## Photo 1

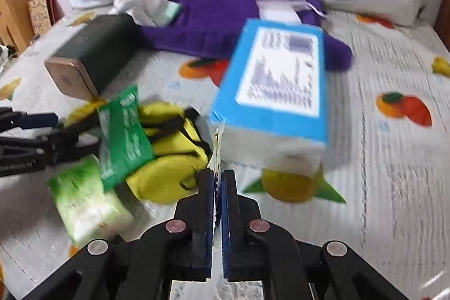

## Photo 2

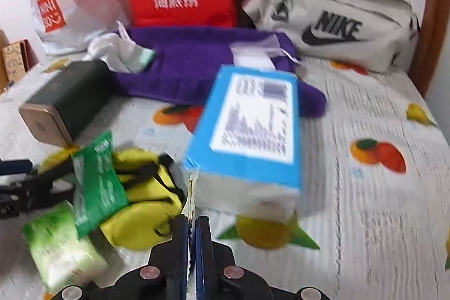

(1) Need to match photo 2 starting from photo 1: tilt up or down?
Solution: Up.
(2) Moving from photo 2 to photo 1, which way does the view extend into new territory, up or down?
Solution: Down.
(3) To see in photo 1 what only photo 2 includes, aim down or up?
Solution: Up.
